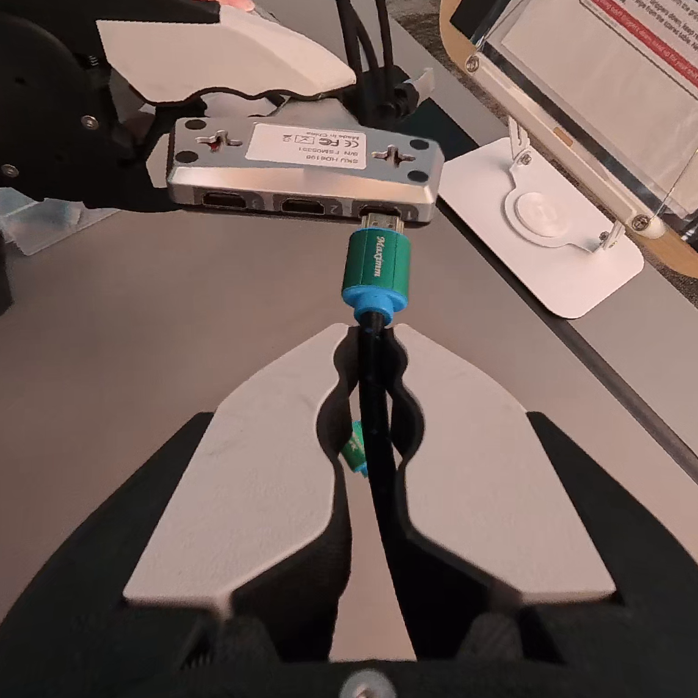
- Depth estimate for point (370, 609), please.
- around 0.326 meters
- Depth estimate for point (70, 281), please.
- around 0.404 meters
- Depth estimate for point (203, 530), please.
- around 0.073 meters
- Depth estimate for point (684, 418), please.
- around 0.446 meters
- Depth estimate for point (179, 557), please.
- around 0.070 meters
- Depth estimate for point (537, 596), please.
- around 0.062 meters
